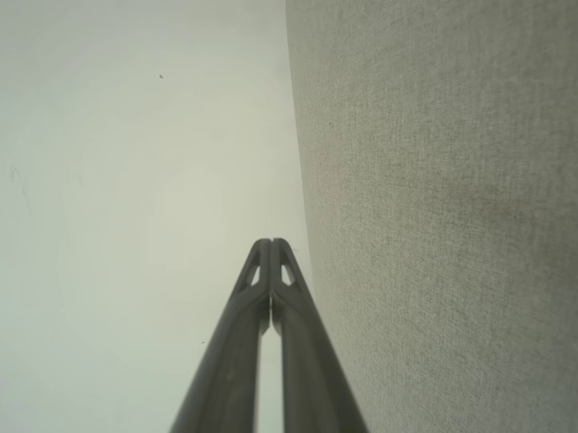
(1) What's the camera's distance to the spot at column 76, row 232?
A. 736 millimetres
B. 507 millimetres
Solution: B.
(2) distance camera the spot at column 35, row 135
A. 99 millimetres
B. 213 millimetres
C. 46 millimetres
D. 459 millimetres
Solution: D.
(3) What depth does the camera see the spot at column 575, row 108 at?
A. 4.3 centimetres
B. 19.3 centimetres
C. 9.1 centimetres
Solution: C.
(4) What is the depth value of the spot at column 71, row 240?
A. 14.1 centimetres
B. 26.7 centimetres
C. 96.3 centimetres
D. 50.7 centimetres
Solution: D.
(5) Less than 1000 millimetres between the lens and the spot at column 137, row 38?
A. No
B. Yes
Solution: B.
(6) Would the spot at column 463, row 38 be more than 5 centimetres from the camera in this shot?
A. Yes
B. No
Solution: A.
